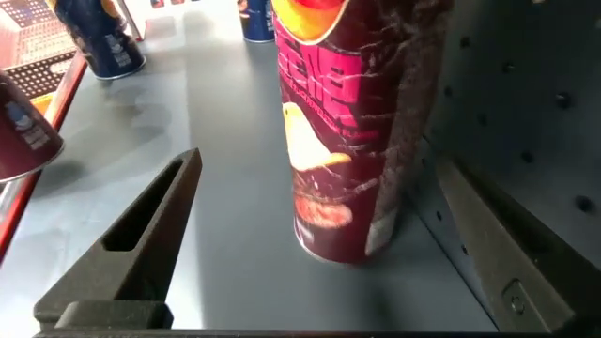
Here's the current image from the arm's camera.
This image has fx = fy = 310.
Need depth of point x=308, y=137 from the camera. 0.130 m.
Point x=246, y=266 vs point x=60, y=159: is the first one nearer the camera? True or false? True.
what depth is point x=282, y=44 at 0.113 m.
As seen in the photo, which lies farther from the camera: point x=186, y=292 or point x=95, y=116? Point x=95, y=116.
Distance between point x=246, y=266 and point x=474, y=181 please 0.153 m.
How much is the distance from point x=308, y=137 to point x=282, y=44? 0.038 m.
